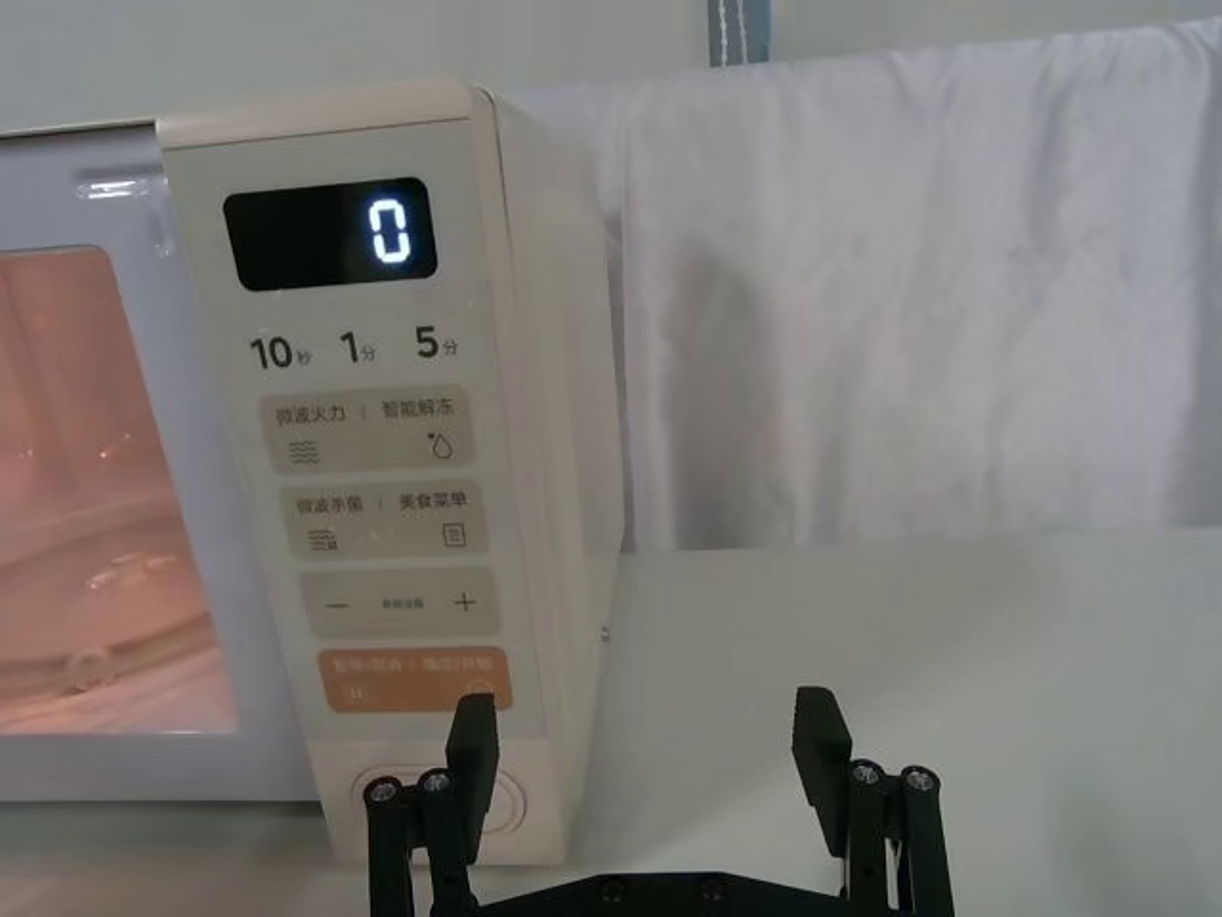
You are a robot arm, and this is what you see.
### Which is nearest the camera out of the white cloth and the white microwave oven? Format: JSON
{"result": "white microwave oven"}

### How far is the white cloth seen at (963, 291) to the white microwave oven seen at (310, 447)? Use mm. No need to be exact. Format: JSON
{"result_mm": 461}

